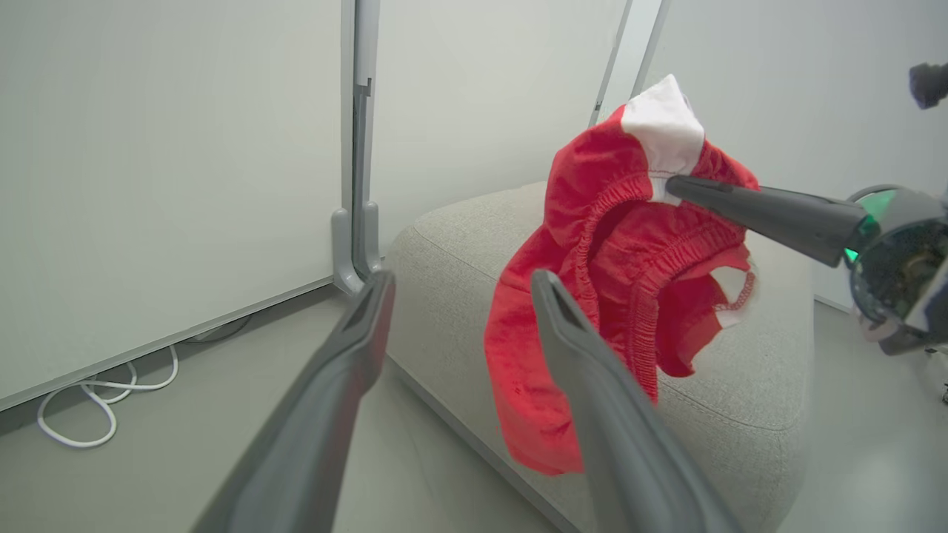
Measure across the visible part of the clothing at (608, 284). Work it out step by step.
Real size ≈ 13.2 cm
Opposite edges: (544, 211), (688, 375)
Apparent size = √((688 - 544)² + (375 - 211)²) = 218 px
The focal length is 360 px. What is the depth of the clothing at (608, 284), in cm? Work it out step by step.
Distance = focal length × real size / apparent size = 360 × 13.2 / 218 = 21.8 cm
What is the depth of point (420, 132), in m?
0.857
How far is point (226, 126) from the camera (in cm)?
55.0
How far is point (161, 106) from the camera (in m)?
0.477
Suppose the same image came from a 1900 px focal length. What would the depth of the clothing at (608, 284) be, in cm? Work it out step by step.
Distance = focal length × real size / apparent size = 1900 × 13.2 / 218 = 115.0 cm
